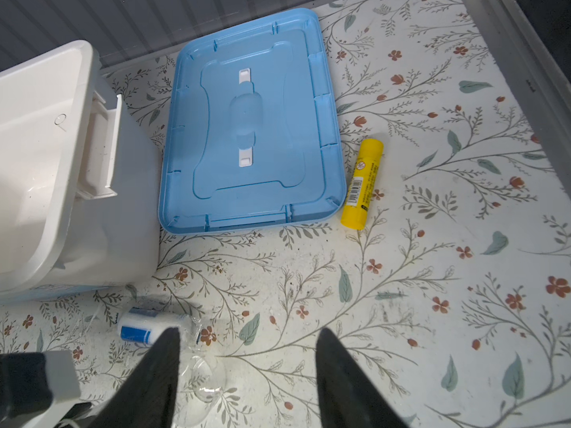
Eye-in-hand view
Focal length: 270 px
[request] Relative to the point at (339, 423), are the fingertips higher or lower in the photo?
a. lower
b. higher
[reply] b.
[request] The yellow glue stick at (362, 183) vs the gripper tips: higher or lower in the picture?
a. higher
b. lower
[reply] a.
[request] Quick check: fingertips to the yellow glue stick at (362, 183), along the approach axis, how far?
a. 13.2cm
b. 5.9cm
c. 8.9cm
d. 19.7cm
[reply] d.
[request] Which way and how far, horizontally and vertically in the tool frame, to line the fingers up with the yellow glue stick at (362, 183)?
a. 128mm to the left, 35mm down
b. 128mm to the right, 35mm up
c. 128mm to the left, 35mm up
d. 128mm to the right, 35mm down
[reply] d.
